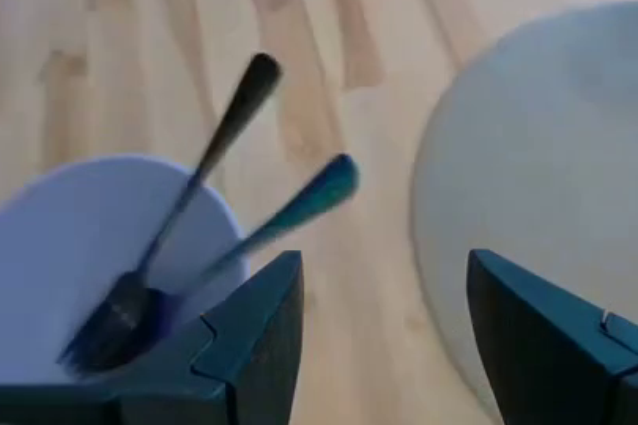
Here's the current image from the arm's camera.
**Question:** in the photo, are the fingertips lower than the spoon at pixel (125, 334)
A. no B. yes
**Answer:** A

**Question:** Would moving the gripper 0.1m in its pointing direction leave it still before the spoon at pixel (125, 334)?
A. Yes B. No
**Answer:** A

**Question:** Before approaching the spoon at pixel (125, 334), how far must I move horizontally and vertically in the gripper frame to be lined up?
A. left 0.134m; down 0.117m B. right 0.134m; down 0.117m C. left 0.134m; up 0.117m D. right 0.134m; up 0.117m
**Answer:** A

